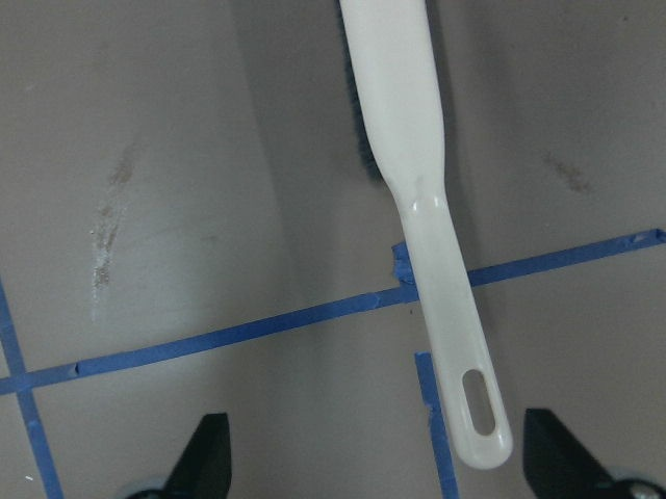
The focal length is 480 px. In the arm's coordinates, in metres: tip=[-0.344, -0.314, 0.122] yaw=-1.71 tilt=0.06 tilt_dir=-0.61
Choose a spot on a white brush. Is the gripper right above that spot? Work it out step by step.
White brush: at (426, 208)
Going straight down, the gripper lands at: (352, 333)
Offset right in the image: about 0.032 m
Offset up in the image: about 0.073 m
Image right, in the arm's axes = (cos(yaw), sin(yaw)) = (cos(-1.71), sin(-1.71)) = (-0.139, -0.990)
Image up, in the arm's axes = (-sin(yaw), cos(yaw)) = (0.990, -0.139)
Move = offset right * image right + offset up * image up = 0.032 * (-0.139, -0.990) + 0.073 * (0.990, -0.139) = (0.068, -0.042) m
Goal = tip + move = (-0.344, -0.314) + (0.068, -0.042) = (-0.276, -0.356) m
Distance to move = sqrt(0.068^2 + (-0.042)^2) = 0.080 m
Lined up (within 0.02 m)? 0.080 >= 0.02, so no
